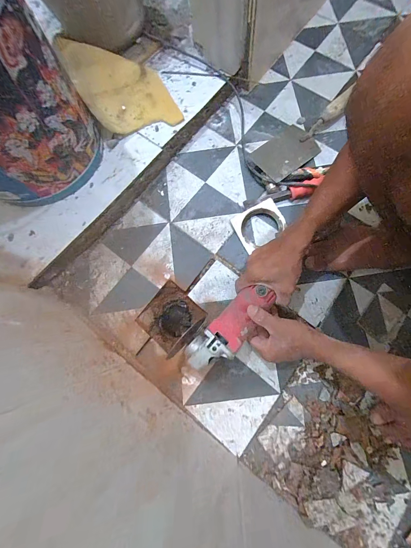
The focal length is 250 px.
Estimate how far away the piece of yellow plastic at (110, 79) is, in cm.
55.3
